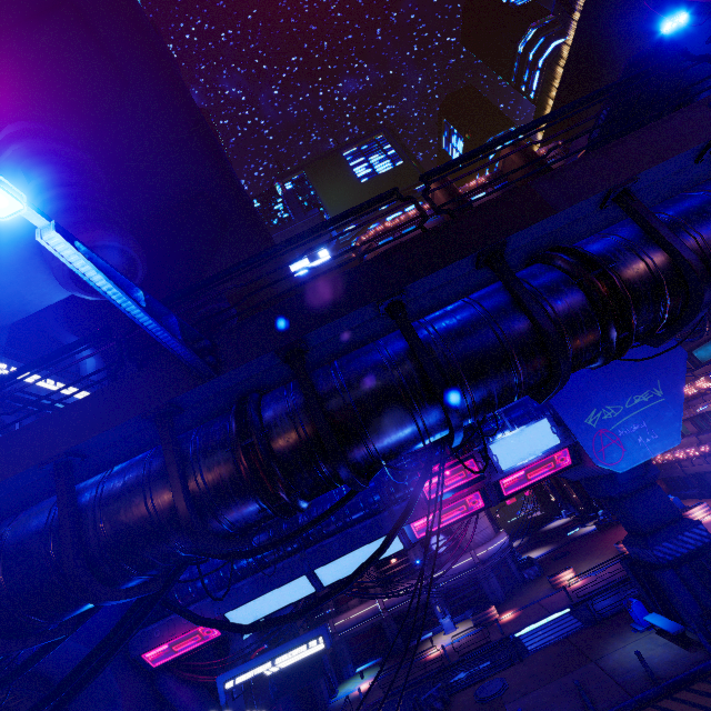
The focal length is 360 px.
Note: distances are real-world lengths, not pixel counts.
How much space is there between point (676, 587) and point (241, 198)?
73.2 metres

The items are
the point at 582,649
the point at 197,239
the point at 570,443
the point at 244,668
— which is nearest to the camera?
the point at 244,668

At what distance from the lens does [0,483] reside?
4.75 metres

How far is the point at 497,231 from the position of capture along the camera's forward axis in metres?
4.82

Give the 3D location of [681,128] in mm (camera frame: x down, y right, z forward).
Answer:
(-3153, 4525, 4934)

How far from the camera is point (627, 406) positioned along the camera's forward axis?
17.8 m

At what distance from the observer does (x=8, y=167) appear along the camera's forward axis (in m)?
28.0

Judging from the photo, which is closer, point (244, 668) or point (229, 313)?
point (244, 668)

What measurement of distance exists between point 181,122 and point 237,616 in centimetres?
6015

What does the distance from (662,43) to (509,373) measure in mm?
15283

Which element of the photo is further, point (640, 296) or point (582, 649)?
point (582, 649)

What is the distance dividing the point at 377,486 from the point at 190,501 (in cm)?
1541

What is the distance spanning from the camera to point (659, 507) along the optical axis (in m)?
18.6

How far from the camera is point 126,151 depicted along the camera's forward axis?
166 feet

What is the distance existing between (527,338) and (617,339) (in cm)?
120

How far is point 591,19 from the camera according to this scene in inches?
2940

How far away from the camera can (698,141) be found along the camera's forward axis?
15.7 ft

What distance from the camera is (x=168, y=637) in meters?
17.8

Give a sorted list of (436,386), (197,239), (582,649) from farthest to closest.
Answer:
(197,239) → (582,649) → (436,386)

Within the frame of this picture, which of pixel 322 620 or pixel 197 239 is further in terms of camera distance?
pixel 197 239

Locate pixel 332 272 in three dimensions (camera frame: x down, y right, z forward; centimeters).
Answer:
(-1702, -468, 7312)

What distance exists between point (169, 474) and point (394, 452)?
2908 mm

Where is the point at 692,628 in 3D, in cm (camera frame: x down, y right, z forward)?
(1164, 1439, 1517)
